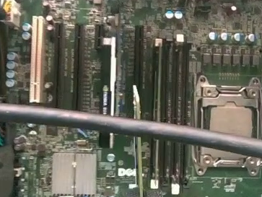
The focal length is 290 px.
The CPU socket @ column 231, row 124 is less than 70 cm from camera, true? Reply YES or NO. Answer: YES
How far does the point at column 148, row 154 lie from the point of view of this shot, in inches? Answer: around 11.7 in
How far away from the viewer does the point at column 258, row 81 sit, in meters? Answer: around 0.301 m
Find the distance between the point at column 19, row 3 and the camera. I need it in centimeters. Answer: around 29.1 cm
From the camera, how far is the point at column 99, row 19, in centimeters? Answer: around 29.5 cm
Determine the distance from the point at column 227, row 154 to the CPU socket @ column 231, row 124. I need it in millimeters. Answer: around 31 mm
